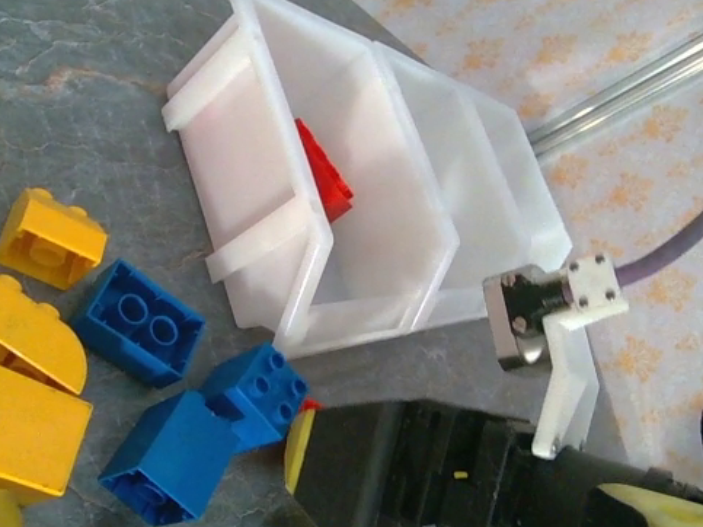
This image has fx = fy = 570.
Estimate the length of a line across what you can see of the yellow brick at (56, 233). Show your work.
True size ≈ 3.2 cm
Edges: (37, 278), (68, 207)
Size in the image = √((68 − 37)² + (278 − 207)²) = 77 px
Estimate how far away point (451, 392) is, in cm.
43.1
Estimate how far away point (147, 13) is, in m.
0.342
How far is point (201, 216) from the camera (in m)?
0.313
